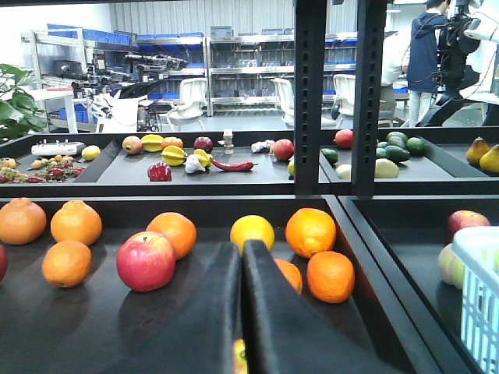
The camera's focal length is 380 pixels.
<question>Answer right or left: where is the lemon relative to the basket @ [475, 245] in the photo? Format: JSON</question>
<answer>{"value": "left"}</answer>
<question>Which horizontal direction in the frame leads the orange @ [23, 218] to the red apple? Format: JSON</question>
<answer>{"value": "right"}</answer>
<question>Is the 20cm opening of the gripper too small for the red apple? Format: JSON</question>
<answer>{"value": false}</answer>
